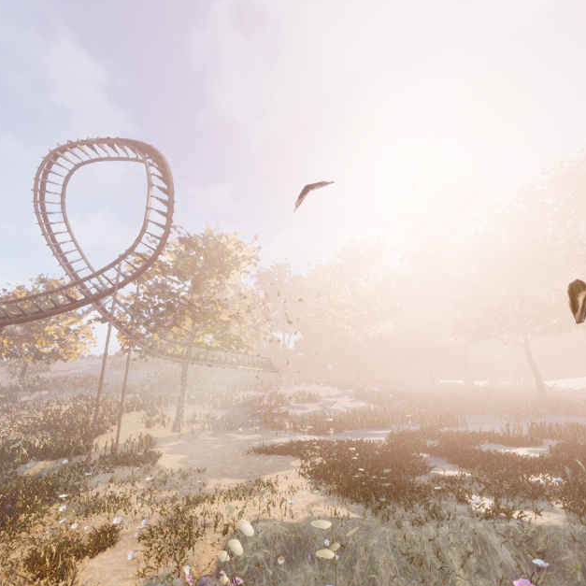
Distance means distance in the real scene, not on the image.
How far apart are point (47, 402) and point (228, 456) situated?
32.1 meters

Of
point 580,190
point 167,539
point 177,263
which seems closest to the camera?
point 167,539

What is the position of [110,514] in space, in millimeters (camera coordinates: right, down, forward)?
(-6571, 7996, 10685)

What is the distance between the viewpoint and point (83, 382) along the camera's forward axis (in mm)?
46487

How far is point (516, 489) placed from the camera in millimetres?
9815

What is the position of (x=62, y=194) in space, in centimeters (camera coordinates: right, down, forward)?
(-1954, -826, 2533)

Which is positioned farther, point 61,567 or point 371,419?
point 371,419

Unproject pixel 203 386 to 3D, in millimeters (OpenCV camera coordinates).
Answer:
(-14814, 15478, 49106)

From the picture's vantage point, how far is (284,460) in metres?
16.3

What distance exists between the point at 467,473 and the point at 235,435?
2014 cm

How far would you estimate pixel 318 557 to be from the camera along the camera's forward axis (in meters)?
7.32

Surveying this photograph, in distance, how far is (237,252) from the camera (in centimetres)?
3347

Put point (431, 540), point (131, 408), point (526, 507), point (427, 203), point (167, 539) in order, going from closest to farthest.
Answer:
1. point (431, 540)
2. point (167, 539)
3. point (526, 507)
4. point (131, 408)
5. point (427, 203)

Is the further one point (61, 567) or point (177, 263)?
point (177, 263)

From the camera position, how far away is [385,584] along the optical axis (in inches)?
255

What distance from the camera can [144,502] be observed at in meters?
11.2

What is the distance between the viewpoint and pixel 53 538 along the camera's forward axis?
374 inches

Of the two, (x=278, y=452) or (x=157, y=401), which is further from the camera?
(x=157, y=401)

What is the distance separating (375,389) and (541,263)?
2964cm

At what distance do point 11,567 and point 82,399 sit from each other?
36.7 meters

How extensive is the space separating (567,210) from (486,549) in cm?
4968

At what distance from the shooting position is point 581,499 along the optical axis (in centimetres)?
851

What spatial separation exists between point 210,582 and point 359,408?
111 ft
